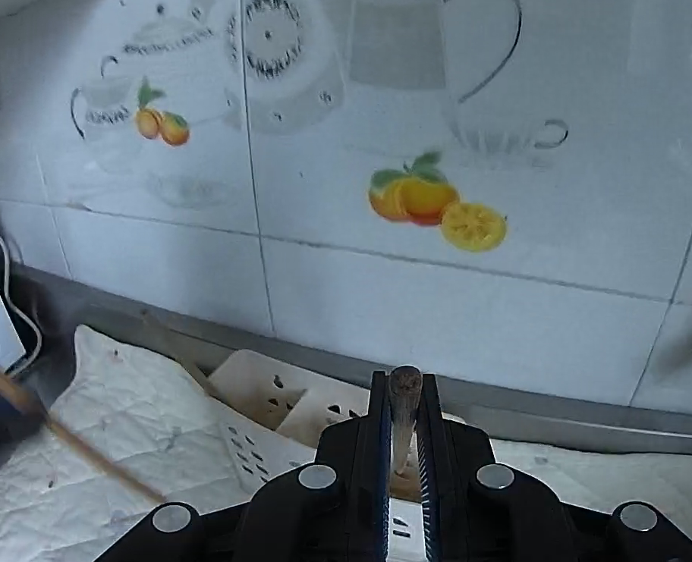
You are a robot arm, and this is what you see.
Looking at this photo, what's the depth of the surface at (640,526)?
60 mm
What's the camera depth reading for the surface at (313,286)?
395 mm
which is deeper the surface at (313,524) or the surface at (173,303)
The surface at (173,303)
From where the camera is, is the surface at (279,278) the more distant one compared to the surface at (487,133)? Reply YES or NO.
YES
